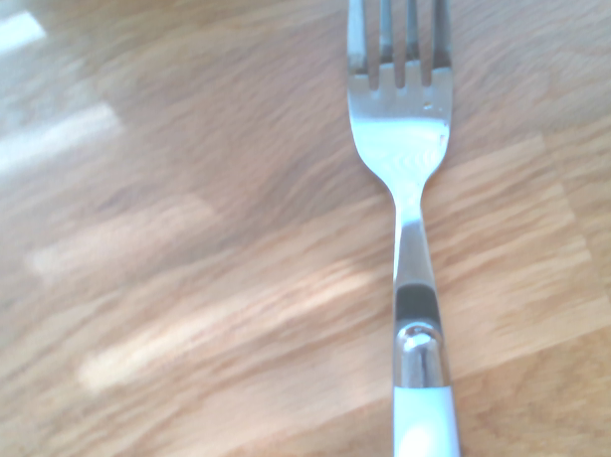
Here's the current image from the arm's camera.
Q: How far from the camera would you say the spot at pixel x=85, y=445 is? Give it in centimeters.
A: Maybe 15.0 centimeters.
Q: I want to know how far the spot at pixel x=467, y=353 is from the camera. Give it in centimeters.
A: The camera is 14.9 centimeters from the spot at pixel x=467, y=353.
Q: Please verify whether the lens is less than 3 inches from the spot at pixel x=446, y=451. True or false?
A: false
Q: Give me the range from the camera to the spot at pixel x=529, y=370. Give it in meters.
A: Roughly 0.148 meters.
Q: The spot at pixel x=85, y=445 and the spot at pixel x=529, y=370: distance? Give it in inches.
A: Looks like 4.3 inches.
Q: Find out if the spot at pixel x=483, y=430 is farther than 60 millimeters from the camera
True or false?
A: true
